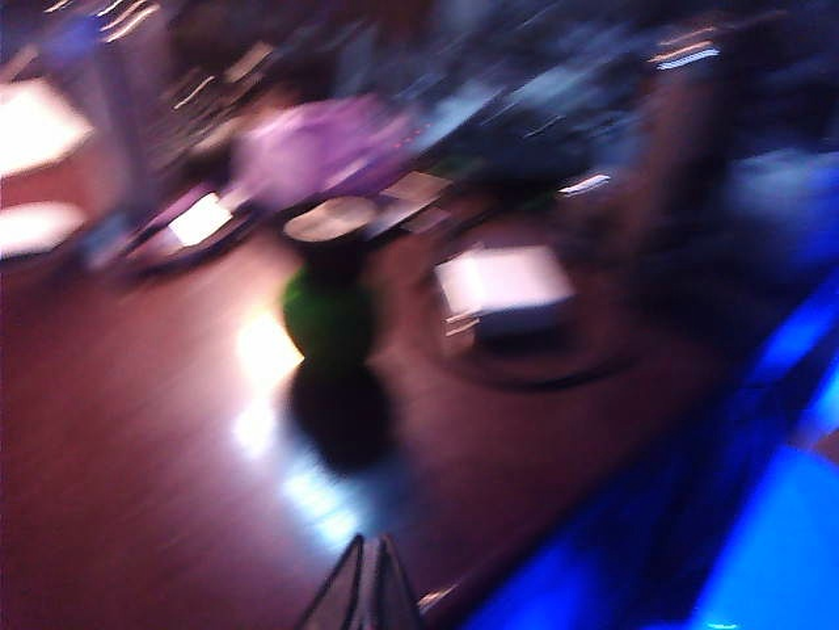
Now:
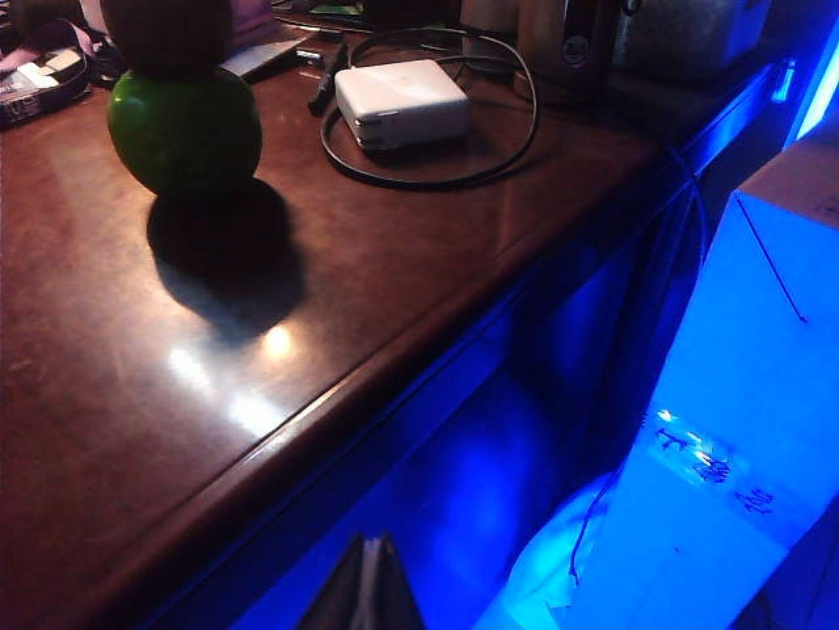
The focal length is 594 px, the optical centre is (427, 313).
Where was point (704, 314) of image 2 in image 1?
[765, 542]
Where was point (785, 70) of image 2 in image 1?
out of view
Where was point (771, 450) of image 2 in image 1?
out of view
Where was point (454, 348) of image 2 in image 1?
[532, 566]
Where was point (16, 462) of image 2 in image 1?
out of view
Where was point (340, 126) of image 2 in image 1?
[444, 306]
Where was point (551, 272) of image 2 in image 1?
[623, 489]
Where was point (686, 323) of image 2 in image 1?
[747, 545]
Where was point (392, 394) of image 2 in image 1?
[477, 611]
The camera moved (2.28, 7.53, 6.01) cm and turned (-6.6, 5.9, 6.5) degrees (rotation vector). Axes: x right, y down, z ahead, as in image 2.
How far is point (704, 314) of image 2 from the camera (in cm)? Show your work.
Same point in image 1: (765, 542)
Lens distortion: small
Corrected for the turn = (765, 542) rotated by (6.6, -5.9, -6.5) degrees = (697, 424)
Shift in y = 424 - 314 = 110 px
Pixels from centre = 424 - 313 = 111 px
Depth = (focal length × move down - pixels from centre × move ahead) / shift = (594 × 7.53 - 111 × 6.01) / 110 = (4472.82 - 667.11) / 110 = 3805.71 / 110 = 34.6 cm
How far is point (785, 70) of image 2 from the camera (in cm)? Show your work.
Same point in image 1: out of view, so can't triangulate
Depth ≈ 61.9 cm
